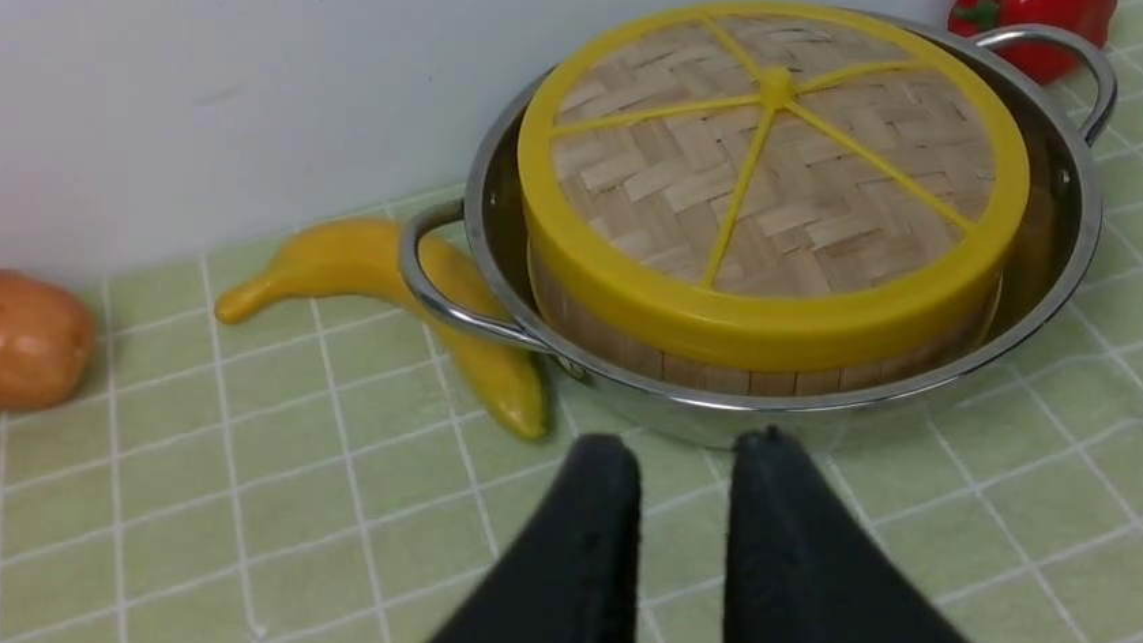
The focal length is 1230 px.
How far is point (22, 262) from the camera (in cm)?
60.6
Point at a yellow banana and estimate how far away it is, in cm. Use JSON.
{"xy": [333, 260], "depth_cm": 59.0}
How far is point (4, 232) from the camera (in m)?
0.592
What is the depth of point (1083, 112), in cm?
68.5
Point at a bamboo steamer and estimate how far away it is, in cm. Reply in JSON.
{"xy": [775, 175], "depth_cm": 49.6}
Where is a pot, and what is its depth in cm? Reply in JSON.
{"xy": [702, 417], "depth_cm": 47.2}
